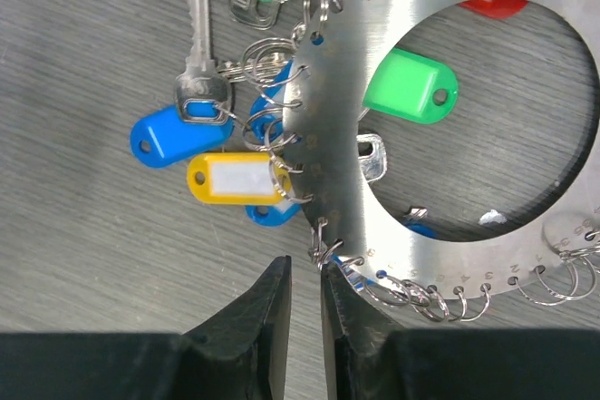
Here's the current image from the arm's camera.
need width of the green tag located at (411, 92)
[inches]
It's about 0.9 in across.
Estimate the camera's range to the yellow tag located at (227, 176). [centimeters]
The yellow tag located at (227, 176) sits about 16.1 cm away.
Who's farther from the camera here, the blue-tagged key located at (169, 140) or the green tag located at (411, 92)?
I'd go with the blue-tagged key.
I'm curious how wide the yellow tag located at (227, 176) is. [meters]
Roughly 0.021 m.
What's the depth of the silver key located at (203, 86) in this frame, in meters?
0.155 m or so.
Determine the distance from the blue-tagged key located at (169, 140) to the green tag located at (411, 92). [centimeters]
Best guess: 9.9 cm.
